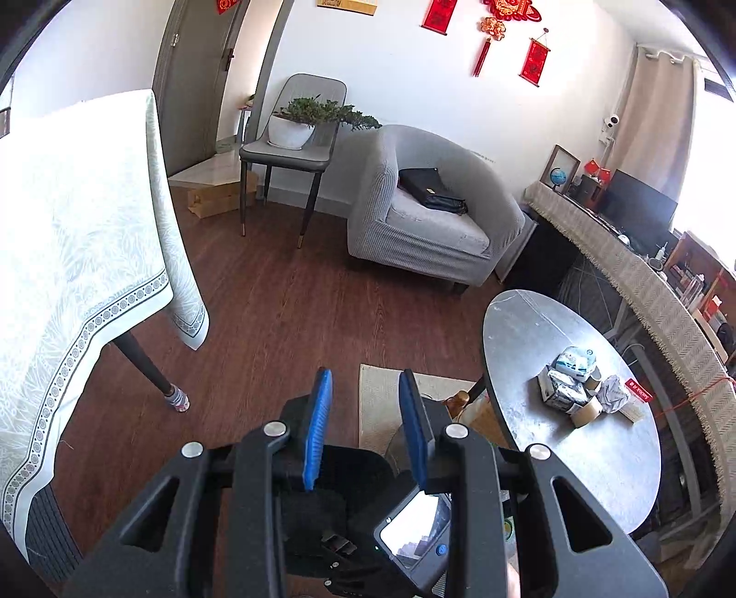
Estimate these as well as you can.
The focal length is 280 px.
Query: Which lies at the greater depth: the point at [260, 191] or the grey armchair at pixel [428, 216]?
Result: point at [260, 191]
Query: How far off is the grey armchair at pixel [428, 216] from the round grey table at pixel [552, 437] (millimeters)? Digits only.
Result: 994
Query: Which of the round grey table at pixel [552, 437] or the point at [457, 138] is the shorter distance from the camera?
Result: round grey table at pixel [552, 437]
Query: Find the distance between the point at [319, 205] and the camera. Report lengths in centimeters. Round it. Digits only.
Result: 167
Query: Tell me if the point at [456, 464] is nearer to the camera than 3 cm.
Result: no
